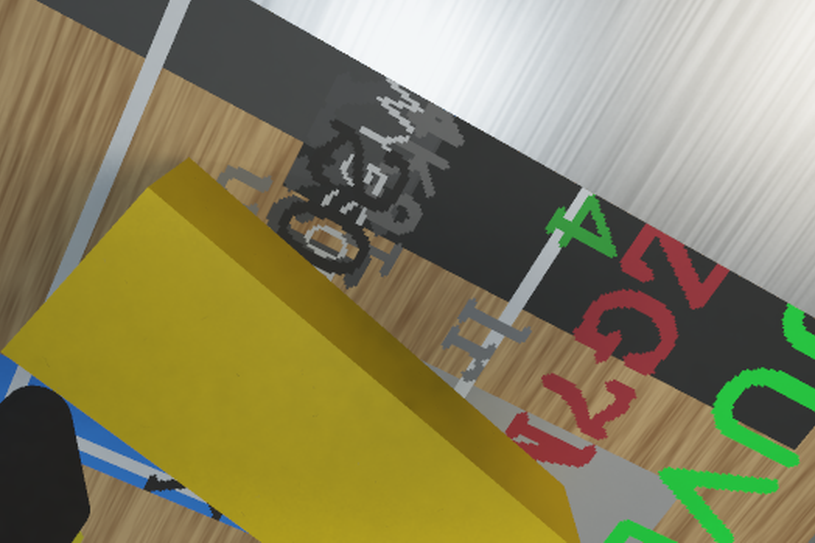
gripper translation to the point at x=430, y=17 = Left 0.7 centimeters, up 5.7 centimeters, forward 5.0 centimeters
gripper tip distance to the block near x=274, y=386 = 4.4 centimeters
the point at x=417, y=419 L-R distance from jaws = Left 0.9 centimeters
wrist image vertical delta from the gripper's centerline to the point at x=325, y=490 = Down 2.6 centimeters
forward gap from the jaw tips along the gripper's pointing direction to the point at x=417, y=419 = 2.8 centimeters
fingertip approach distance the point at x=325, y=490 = 2.7 centimeters
